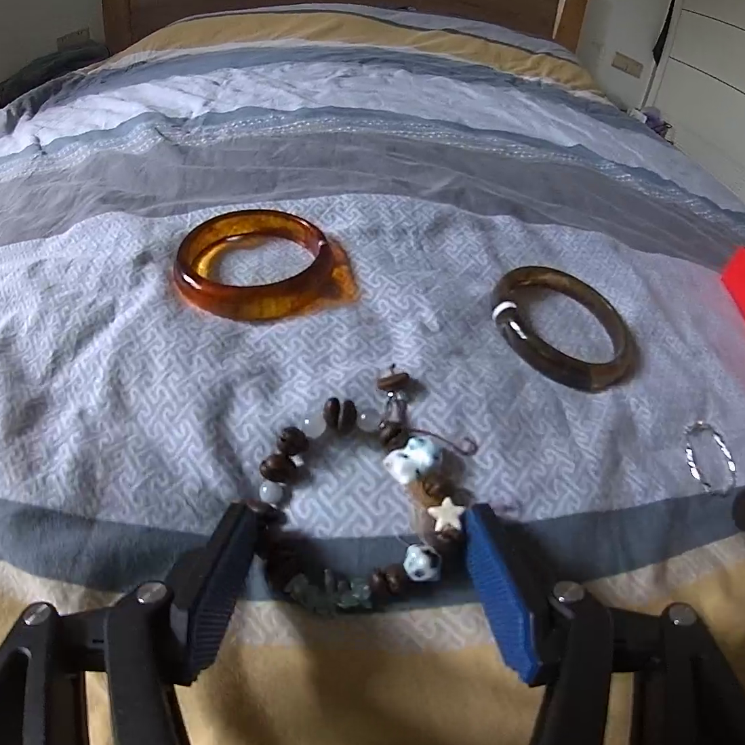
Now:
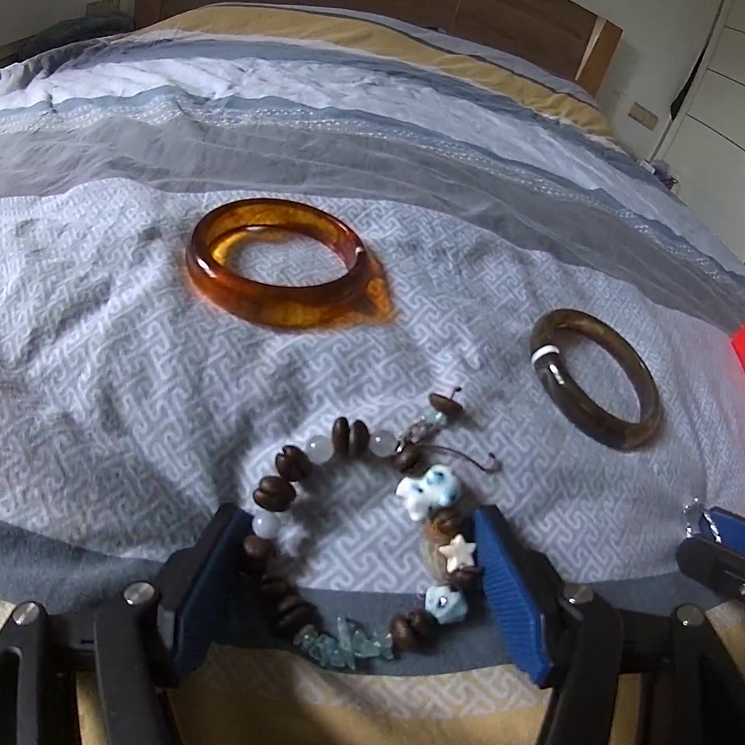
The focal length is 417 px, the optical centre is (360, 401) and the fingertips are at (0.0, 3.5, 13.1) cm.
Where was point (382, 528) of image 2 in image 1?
[356, 475]
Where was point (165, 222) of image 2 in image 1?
[154, 245]
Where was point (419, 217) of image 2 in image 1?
[378, 204]
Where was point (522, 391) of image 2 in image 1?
[484, 346]
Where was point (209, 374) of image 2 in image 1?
[198, 358]
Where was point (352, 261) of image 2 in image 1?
[316, 254]
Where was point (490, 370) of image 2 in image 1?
[450, 330]
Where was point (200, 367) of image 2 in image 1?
[190, 354]
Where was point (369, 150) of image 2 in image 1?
[337, 145]
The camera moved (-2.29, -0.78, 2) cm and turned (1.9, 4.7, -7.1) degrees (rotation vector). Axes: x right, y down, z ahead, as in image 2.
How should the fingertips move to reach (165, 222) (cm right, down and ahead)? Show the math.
Same point in image 1: (154, 245)
Lens distortion: large, but it mostly cancels out here
With the camera's turn undone = (154, 245) rotated by (-1.9, -4.7, 7.1) degrees = (134, 227)
Shift in x = 134 − 165 = -31 px
Pixels from centre = 134 − 360 = -226 px
Depth = (focal length × move right − pixels from centre × move ahead) ÷ shift = (417 × (-2.29) − (-226) × 2) ÷ (-31) = (-954.93 − (-452)) ÷ (-31) = -502.93 ÷ (-31) = 16.2 cm
Right of the camera ≈ -8.9 cm
Down from the camera ≈ -8.2 cm
From the fingertips = (right, down, depth) − fingertips = (-8.9, -8.2, 16.2) − (0.0, 3.5, 13.1) = (-8.9, -11.7, 3.1) cm
Would closing now pinch that exact spot? no
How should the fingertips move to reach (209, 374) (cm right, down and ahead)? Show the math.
Same point in image 1: (198, 358)
Lens distortion: small
With the camera's turn undone = (198, 358) rotated by (-1.9, -4.7, 7.1) degrees = (164, 348)
Shift in x = 164 − 209 = -45 px
Pixels from centre = 164 − 360 = -196 px
Depth = (focal length × move right − pixels from centre × move ahead) ÷ shift = (417 × (-2.29) − (-196) × 2) ÷ (-45) = (-954.93 − (-392)) ÷ (-45) = -562.93 ÷ (-45) = 12.5 cm
Right of the camera ≈ -4.7 cm
Down from the camera ≈ -0.8 cm
From the fingertips = (right, down, depth) − fingertips = (-4.7, -0.8, 12.5) − (0.0, 3.5, 13.1) = (-4.7, -4.3, -0.6) cm
Would closing now pinch that exact spot? no
